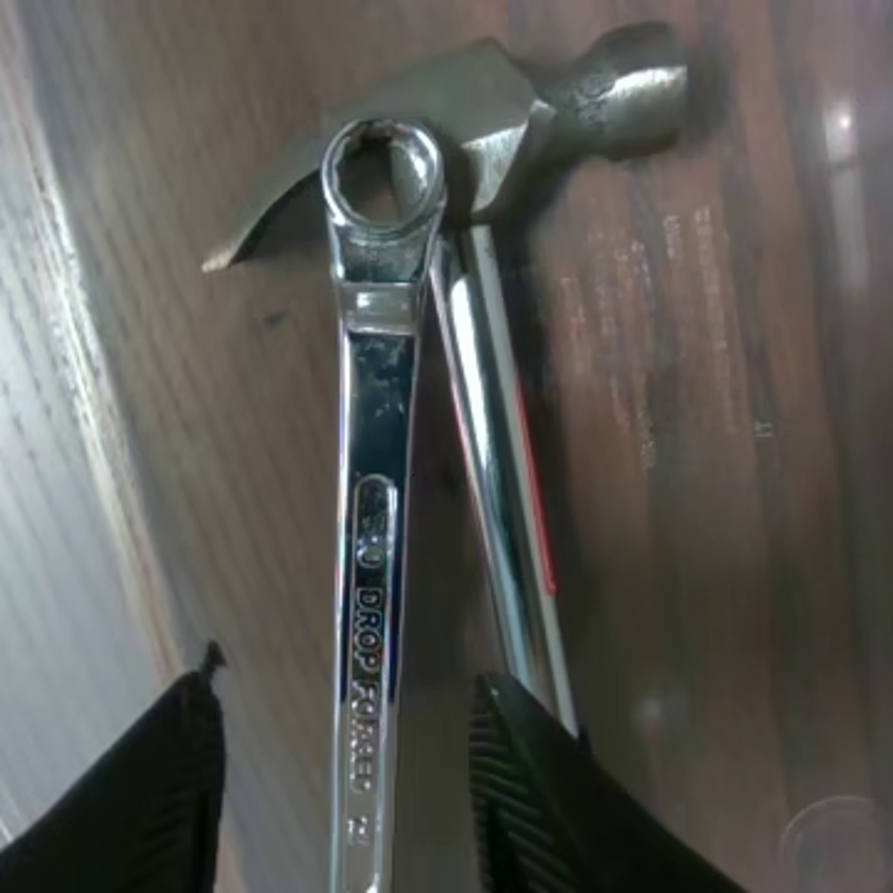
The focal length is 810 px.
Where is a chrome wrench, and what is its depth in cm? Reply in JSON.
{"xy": [380, 249], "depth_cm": 10.6}
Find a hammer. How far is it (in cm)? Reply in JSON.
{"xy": [517, 120], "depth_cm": 10.4}
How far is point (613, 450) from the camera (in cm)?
12.6
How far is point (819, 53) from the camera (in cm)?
11.3
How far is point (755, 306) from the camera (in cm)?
12.0
